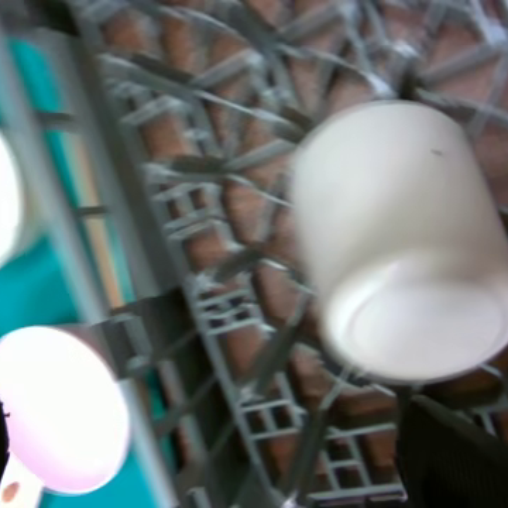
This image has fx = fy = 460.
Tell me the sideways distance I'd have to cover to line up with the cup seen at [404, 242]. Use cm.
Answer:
Right 5.3 centimeters.
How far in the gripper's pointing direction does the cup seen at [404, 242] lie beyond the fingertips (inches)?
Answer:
1.5 inches.
